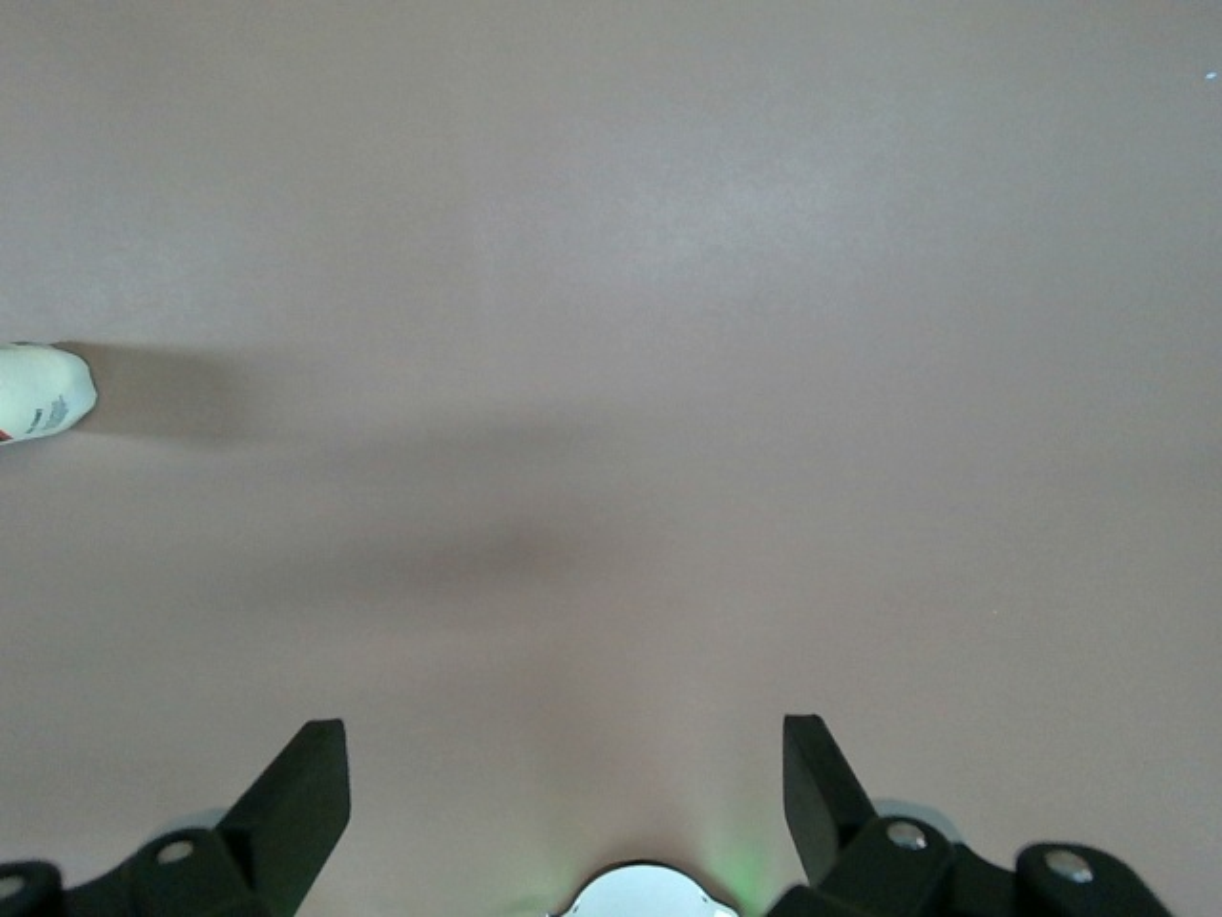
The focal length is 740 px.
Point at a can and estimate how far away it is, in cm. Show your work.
Location: (39, 394)
Opposite edges: (49, 346), (49, 436)
Span in pixels = 436 - 346 = 90 px
Actual span ≈ 7.1 cm
Depth = focal length · actual span / span in pixels = 740 · 7.1 / 90 = 58.4 cm
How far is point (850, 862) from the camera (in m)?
0.10
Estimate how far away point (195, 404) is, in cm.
62.0
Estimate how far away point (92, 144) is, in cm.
57.4
